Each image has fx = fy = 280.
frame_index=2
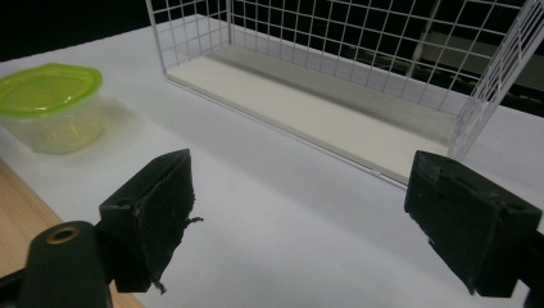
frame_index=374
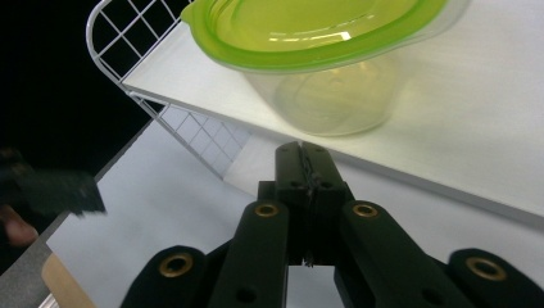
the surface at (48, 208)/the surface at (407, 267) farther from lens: surface at (48, 208)
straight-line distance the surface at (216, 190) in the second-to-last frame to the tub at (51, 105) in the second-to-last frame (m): 0.173
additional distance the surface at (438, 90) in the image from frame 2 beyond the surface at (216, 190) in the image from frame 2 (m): 0.161
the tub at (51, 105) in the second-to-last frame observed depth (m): 0.260
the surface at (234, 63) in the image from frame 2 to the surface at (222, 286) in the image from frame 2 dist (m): 0.353
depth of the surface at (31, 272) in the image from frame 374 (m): 1.246
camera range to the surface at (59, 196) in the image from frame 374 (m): 0.148
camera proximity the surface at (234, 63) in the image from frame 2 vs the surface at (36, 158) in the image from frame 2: surface at (36, 158) in the image from frame 2
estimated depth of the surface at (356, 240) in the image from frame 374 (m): 0.062
